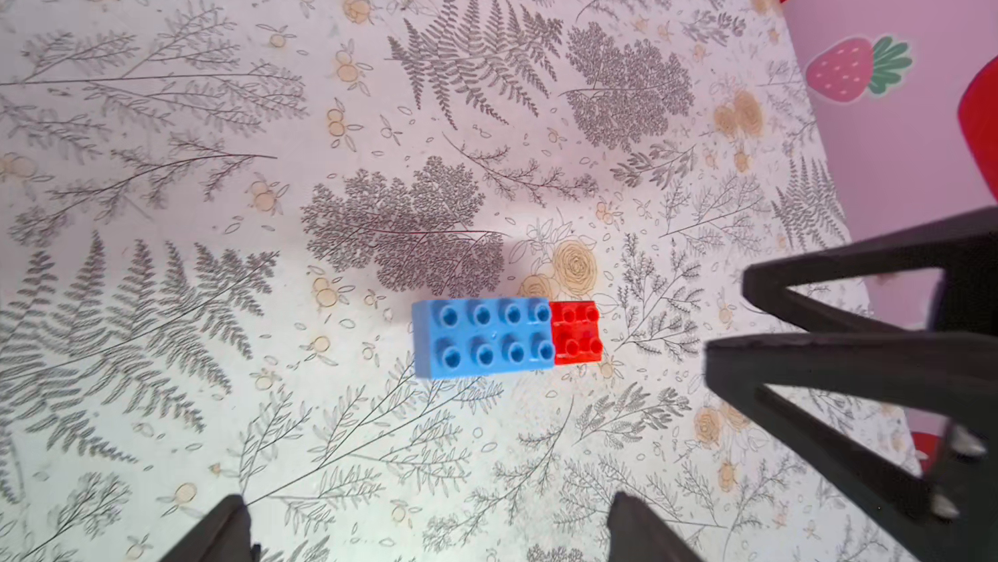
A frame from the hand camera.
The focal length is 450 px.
Looking at the image, is the blue toy block situated on the gripper's left or right?
right
How far forward is the blue toy block, measured from the fingertips along where the gripper points, in mm? Leave out the unit.
104
